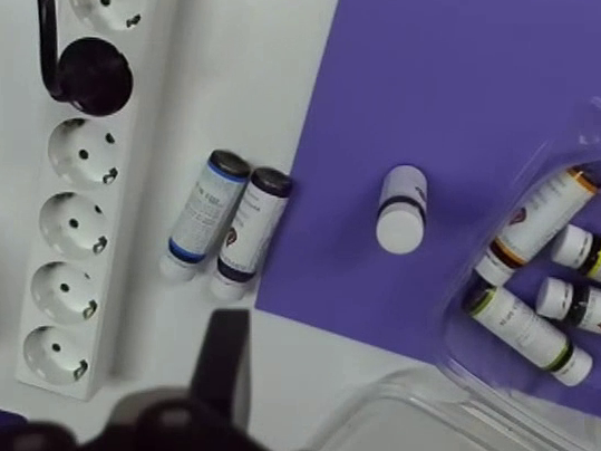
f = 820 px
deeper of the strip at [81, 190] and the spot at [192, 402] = strip at [81, 190]
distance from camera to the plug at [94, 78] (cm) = 40.6
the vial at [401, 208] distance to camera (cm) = 38.2
